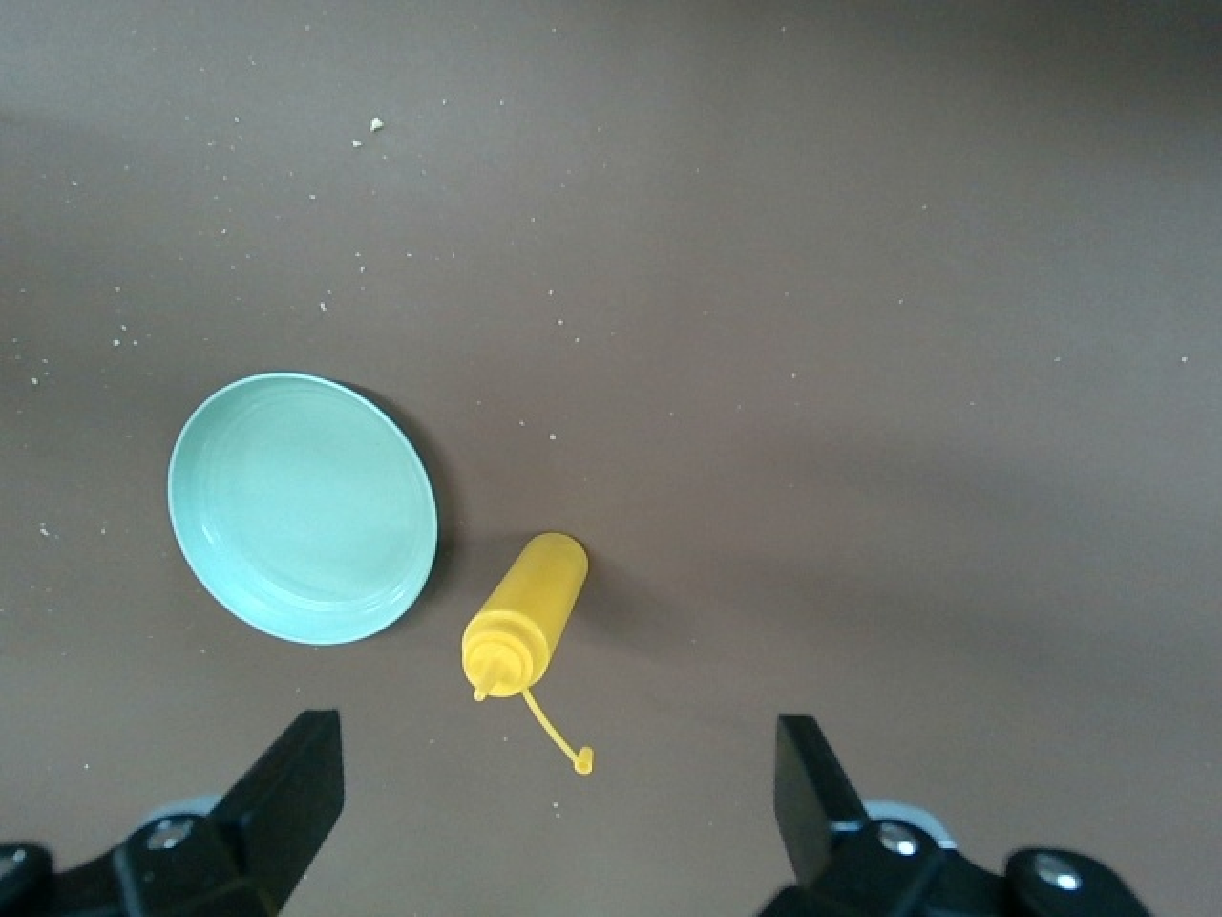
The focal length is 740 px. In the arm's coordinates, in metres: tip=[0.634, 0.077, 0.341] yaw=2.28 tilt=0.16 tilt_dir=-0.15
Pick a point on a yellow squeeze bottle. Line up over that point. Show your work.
Yellow squeeze bottle: at (510, 639)
Where the gripper would land: (657, 439)
Offset right in the picture ~ -0.068 m
Offset up in the picture ~ -0.080 m
Picture right, in the arm's axes = (cos(yaw), sin(yaw)) = (cos(2.28), sin(2.28)) = (-0.651, 0.759)
Picture up, in the arm's axes = (-sin(yaw), cos(yaw)) = (-0.759, -0.651)
Move = offset right * picture right + offset up * picture up = -0.068 * (-0.651, 0.759) + (-0.080) * (-0.759, -0.651) = (0.105, 0.000) m
New position = tip + move = (0.634, 0.077) + (0.105, 0.000) = (0.739, 0.077) m
Length of the move = sqrt(0.105**2 + 0.000**2) = 0.105 m
Lined up already (within 0.02 m)? 0.105 >= 0.02, so no
